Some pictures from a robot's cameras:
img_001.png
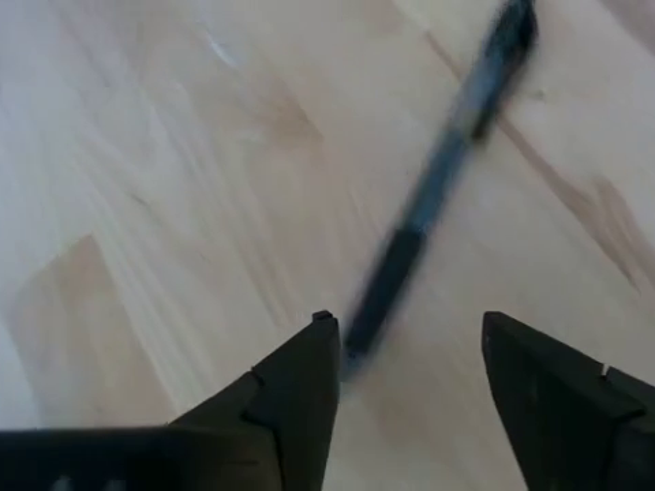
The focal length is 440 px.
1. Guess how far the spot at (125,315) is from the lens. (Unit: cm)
16.4 cm
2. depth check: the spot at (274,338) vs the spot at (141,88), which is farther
the spot at (141,88)
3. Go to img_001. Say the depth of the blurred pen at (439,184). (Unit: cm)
13.3 cm
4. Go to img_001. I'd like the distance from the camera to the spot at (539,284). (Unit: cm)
12.1 cm
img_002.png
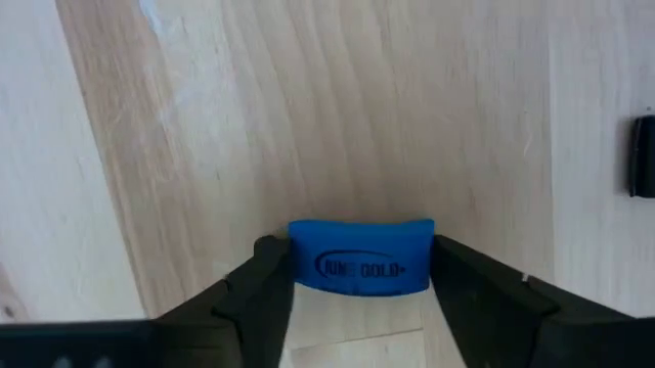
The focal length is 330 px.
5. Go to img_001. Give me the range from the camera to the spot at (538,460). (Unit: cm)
7.5 cm
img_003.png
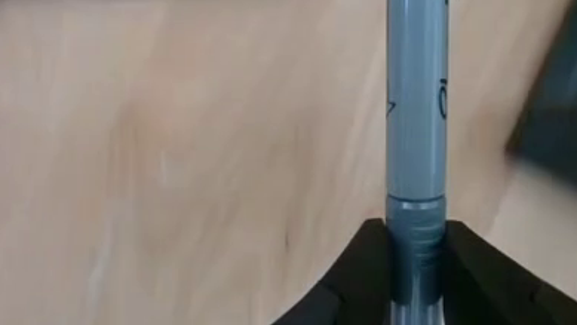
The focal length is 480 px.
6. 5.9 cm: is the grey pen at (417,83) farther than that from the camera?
yes
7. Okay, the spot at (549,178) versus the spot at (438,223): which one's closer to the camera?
the spot at (438,223)
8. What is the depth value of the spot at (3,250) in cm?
17.4 cm
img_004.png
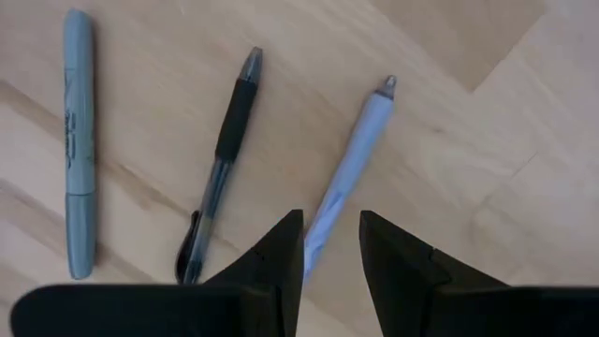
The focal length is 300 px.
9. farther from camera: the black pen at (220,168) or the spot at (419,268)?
the black pen at (220,168)
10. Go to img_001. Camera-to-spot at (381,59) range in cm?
14.8 cm
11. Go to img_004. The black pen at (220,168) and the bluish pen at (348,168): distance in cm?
6.5 cm
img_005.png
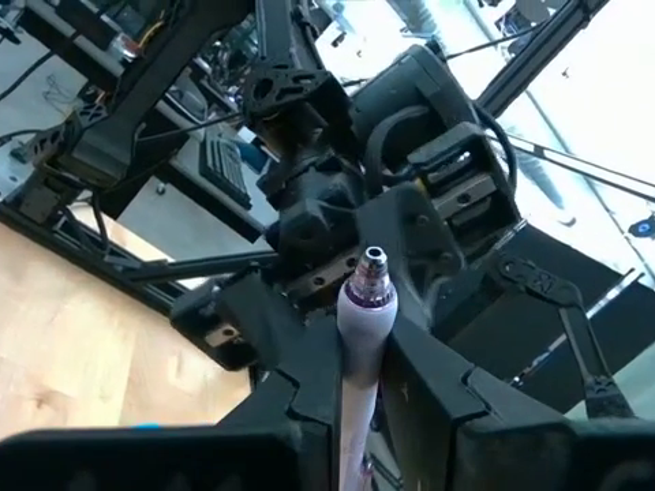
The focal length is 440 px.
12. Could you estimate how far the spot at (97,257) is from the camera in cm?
56.7 cm
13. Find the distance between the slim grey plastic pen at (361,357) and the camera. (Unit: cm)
9.2 cm
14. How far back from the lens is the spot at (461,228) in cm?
22.3 cm
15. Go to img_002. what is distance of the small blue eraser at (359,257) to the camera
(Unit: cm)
9.1 cm
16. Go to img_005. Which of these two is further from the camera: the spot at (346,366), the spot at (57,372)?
the spot at (57,372)
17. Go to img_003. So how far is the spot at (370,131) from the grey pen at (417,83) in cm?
8.8 cm
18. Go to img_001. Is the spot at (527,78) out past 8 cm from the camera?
yes
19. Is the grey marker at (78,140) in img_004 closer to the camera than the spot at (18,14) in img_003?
yes
